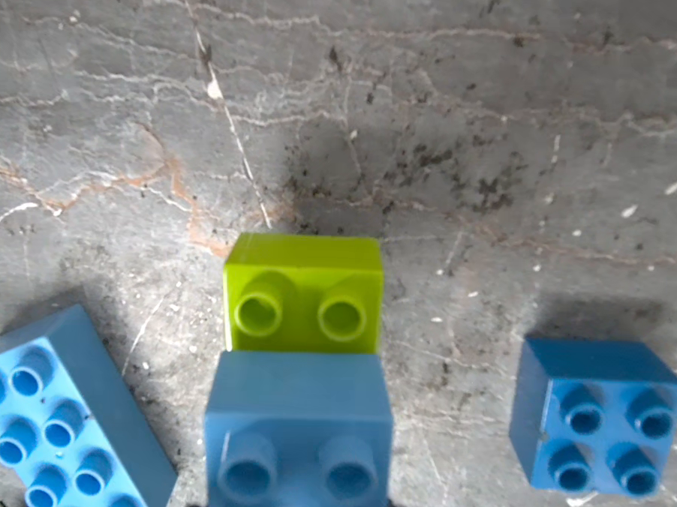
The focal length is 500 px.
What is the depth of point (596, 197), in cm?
12.7
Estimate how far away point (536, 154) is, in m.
0.12
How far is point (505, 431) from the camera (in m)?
0.15
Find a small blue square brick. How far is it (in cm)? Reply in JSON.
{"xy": [598, 395], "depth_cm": 12.3}
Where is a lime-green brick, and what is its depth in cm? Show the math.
Location: (303, 286)
Endpoints: (225, 291), (381, 296)
Apparent span = √((381 − 225)² + (296 − 291)²) = 156 px
Physical span ≈ 3.1 cm
Depth = focal length × physical span ÷ apparent span = 500 × 3.1 ÷ 156 = 9.9 cm
